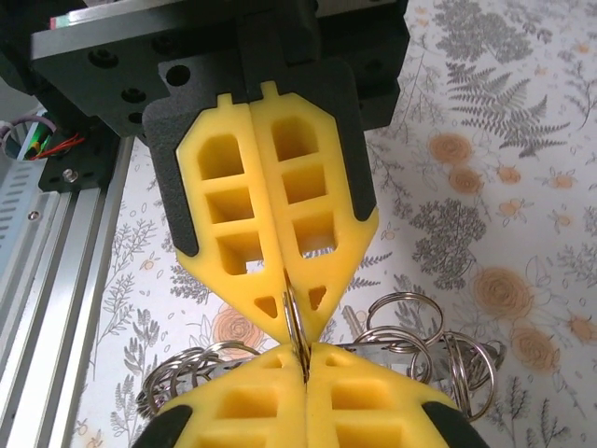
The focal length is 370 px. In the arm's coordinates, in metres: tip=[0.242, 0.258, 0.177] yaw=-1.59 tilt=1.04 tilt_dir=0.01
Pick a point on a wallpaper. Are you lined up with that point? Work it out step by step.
Wallpaper: at (483, 161)
Spot straight below the gripper: (321, 426)
Error right in the image: about 0.161 m
Error up in the image: about 0.211 m
Image right, in the arm's axes = (cos(yaw), sin(yaw)) = (cos(-1.59), sin(-1.59)) = (-0.019, -1.000)
Image up, in the arm's axes = (-sin(yaw), cos(yaw)) = (1.000, -0.019)
Move = error right * image right + error up * image up = 0.161 * (-0.019, -1.000) + 0.211 * (1.000, -0.019) = (0.208, -0.165) m
New position = tip + move = (0.242, 0.258) + (0.208, -0.165) = (0.450, 0.093) m
Length of the move = sqrt(0.208^2 + (-0.165)^2) = 0.265 m
Lined up (within 0.02 m)? 0.265 >= 0.02, so no
